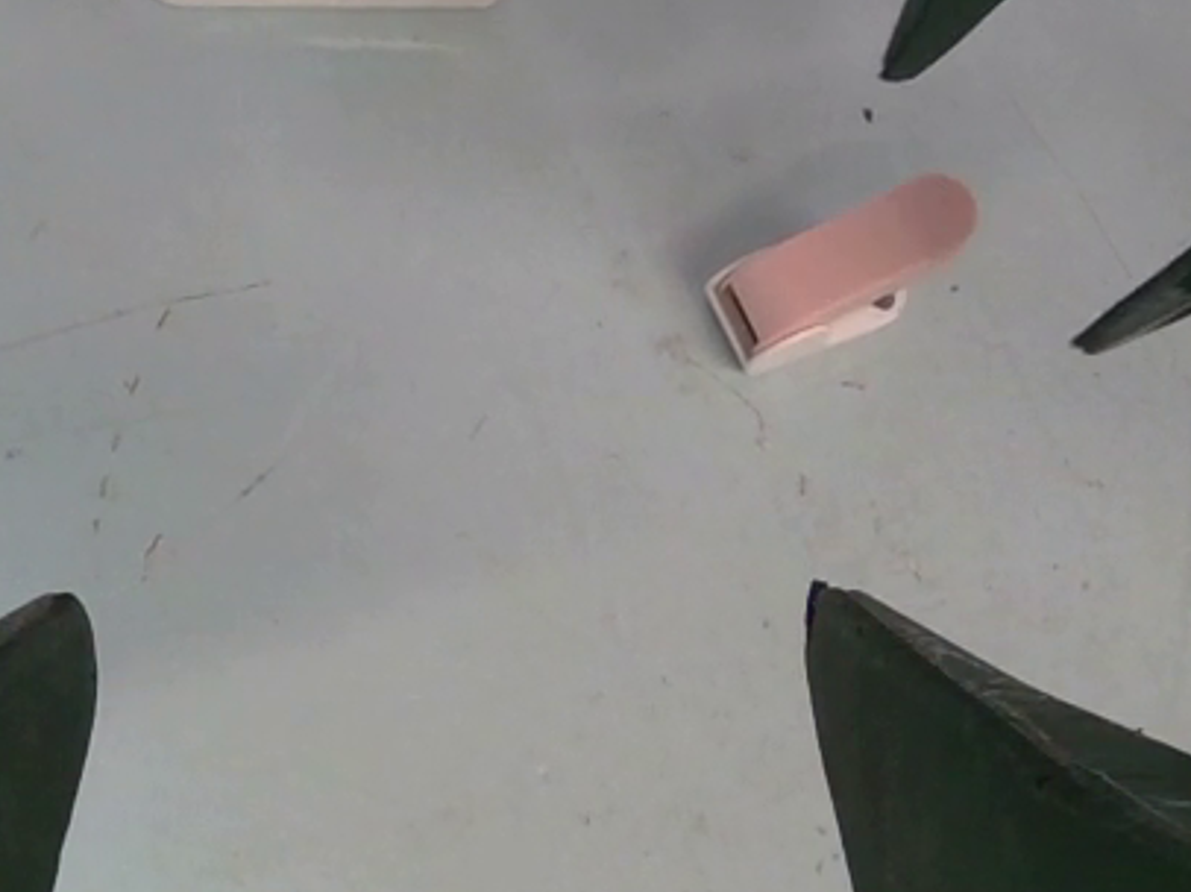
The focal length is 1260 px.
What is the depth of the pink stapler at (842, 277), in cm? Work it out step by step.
True span ≈ 6.8 cm
Opposite edges: (725, 331), (974, 219)
Apparent span = √((974 − 725)² + (331 − 219)²) = 273 px
Depth = focal length × true span ÷ apparent span = 1260 × 6.8 ÷ 273 = 31.4 cm
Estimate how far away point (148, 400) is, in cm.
30.4
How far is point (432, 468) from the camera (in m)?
0.32
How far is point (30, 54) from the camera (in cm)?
32.5
